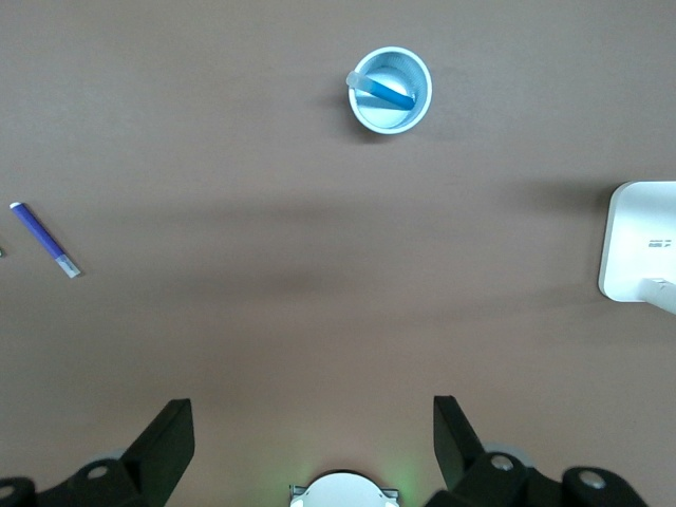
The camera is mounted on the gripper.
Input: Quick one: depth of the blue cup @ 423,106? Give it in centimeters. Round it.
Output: 45
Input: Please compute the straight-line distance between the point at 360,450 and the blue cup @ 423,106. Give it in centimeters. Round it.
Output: 55
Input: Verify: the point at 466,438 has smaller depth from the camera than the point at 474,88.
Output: Yes.
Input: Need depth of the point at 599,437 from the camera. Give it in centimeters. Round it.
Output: 65
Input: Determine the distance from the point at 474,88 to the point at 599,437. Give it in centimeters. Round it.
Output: 58
